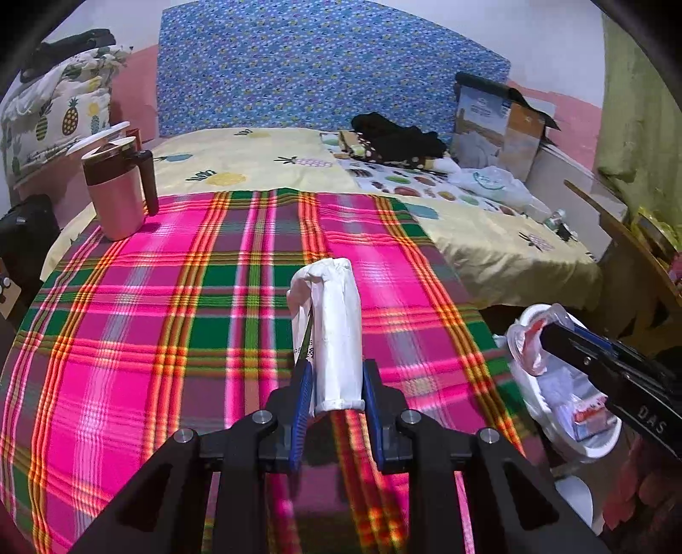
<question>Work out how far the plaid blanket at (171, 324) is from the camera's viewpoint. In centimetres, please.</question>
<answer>Roughly 20.1 centimetres.</answer>
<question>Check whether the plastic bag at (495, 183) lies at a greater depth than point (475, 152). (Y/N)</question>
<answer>N</answer>
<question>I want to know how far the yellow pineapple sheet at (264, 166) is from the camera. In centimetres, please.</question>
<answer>Roughly 72.3 centimetres.</answer>
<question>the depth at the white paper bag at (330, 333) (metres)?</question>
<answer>It's roughly 0.106 metres from the lens.</answer>
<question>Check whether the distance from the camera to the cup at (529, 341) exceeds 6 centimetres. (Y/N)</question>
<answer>Y</answer>
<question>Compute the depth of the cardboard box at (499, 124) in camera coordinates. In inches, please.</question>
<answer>About 32.6 inches.</answer>
